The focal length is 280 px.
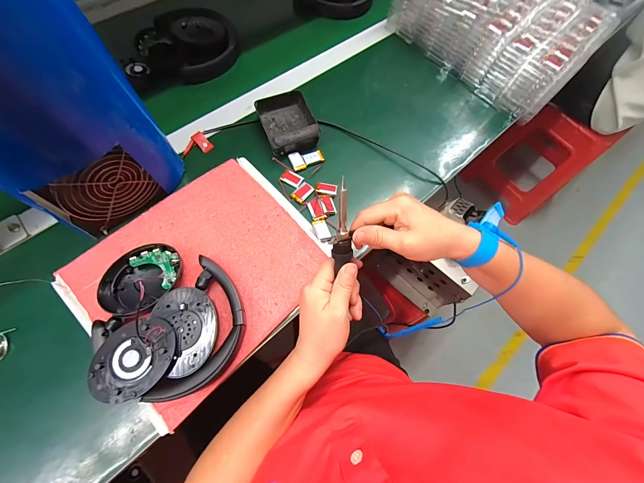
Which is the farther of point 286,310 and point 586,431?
point 286,310

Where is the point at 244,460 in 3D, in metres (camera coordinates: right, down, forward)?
(-0.078, 0.220, 0.280)

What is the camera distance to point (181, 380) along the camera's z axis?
0.941 ft

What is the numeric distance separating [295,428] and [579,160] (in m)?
1.310

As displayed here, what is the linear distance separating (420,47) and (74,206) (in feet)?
2.073

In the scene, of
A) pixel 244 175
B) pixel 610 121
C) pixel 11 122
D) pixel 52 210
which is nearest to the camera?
pixel 11 122

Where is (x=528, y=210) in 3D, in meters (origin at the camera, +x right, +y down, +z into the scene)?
(0.936, -0.141, 1.265)

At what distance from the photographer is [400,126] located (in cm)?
48.7

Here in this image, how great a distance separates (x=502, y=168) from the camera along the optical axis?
57.23 inches

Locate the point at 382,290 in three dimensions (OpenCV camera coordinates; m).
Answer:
(0.167, 0.134, 0.766)

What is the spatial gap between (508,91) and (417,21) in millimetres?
218

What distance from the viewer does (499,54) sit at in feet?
1.584

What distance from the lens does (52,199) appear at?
0.933 feet

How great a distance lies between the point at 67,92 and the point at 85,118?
2.3cm

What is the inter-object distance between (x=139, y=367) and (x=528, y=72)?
0.697 m

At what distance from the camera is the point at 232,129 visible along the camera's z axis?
45.0cm

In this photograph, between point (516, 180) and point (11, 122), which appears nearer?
point (11, 122)

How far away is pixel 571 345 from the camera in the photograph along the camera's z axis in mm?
281

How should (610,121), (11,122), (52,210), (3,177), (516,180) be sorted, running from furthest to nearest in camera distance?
(516,180) > (610,121) > (52,210) > (3,177) > (11,122)

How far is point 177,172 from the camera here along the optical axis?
39.4 centimetres

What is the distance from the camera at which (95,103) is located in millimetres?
248

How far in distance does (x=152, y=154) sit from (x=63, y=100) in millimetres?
106

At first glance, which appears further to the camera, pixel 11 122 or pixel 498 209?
pixel 498 209
